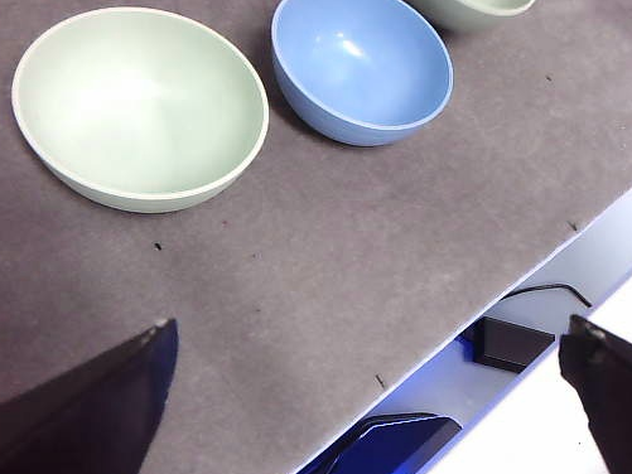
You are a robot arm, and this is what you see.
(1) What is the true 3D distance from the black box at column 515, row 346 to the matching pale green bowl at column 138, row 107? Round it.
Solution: 112 cm.
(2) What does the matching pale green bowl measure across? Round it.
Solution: 14 cm.
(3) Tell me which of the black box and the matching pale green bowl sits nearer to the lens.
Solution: The matching pale green bowl.
